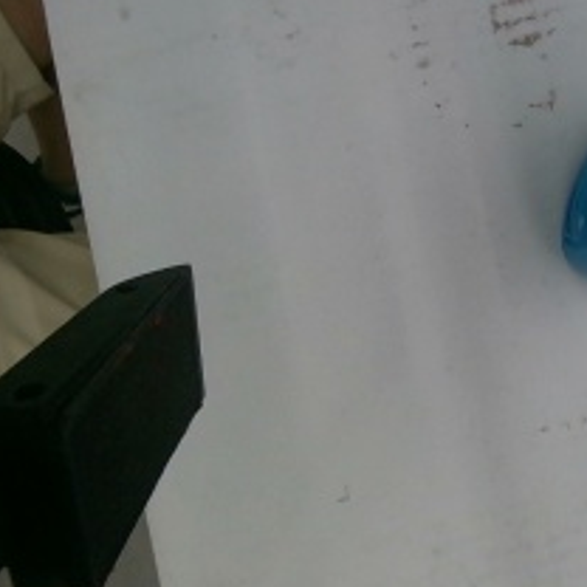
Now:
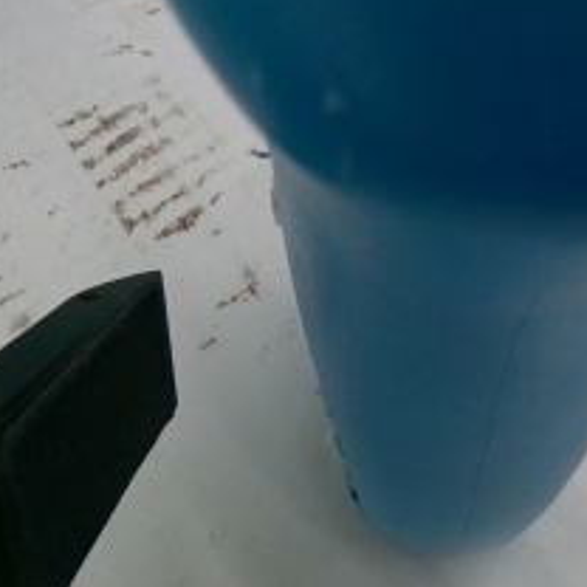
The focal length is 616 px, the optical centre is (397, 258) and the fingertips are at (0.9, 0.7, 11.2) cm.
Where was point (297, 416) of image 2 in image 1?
[549, 185]
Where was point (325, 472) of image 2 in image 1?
[549, 221]
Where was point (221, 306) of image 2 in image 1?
[530, 106]
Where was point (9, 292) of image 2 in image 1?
[420, 40]
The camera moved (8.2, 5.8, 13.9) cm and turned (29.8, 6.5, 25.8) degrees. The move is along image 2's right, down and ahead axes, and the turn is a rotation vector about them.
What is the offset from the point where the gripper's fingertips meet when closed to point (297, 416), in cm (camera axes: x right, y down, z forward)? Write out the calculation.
Match in image 1: (549, 185)
Lens distortion: small
With the camera's turn undone = (549, 185) rotated by (-29.8, -6.5, -25.8) degrees = (509, 459)
Parallax in x = 509 - 297 = 212 px
Pixels from centre = 509 - 397 = 112 px
Depth = (focal length × move right - pixels from centre × move ahead) / parallax = (616 × 8.2 - 112 × 13.9) / 212 = (5051.2 - 1556.8) / 212 = 3494.4 / 212 = 16.5 cm
Right of the camera = (x - centre x) × depth / focal length = (297 - 397) × 16.5 / 616 = -2.7 cm
Down from the camera = (y - centre y) × depth / focal length = (416 - 258) × 16.5 / 616 = 4.2 cm
Offset = (right, down, depth) - fingertips = (-2.7, 4.2, 16.5) - (0.9, 0.7, 11.2) = (-3.6, 3.5, 5.3) cm
Would the fingertips close on that exact spot? no
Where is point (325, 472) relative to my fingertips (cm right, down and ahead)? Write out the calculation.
Match in image 1: (549, 221)
Lens distortion: small
With the camera's turn undone = (549, 221) rotated by (-29.8, -6.5, -25.8) degrees = (529, 494)
Parallax in x = 529 - 325 = 204 px
Pixels from centre = 529 - 397 = 132 px
Depth = (focal length × move right - pixels from centre × move ahead) / parallax = (616 × 8.2 - 132 × 13.9) / 204 = (5051.2 - 1834.8) / 204 = 3216.4 / 204 = 15.8 cm
Right of the camera = (x - centre x) × depth / focal length = (325 - 397) × 15.8 / 616 = -1.8 cm
Down from the camera = (y - centre y) × depth / focal length = (472 - 258) × 15.8 / 616 = 5.5 cm
Offset = (right, down, depth) - fingertips = (-1.8, 5.5, 15.8) - (0.9, 0.7, 11.2) = (-2.7, 4.8, 4.6) cm
Would the fingertips close on that exact spot? no
